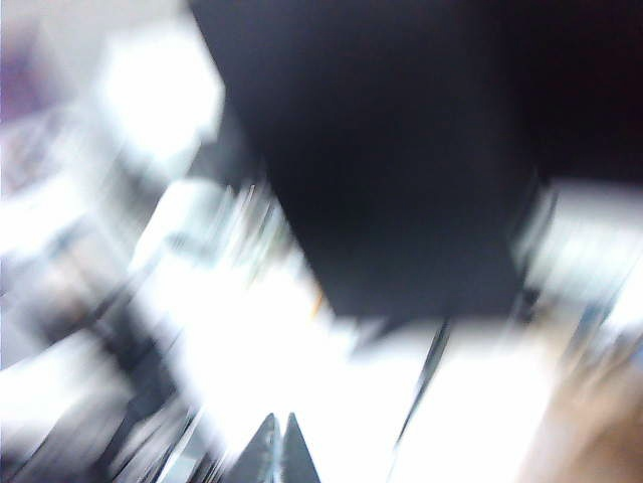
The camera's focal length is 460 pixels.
Relative to the camera, pixel [404, 202] sits at a depth of 0.557 meters.
The distance between the lens and pixel [233, 19] is 0.488 meters.
From the lens, pixel [294, 121] is about 0.540 meters away.
For pixel [476, 248] versus pixel [587, 461], the deeper object is pixel [476, 248].
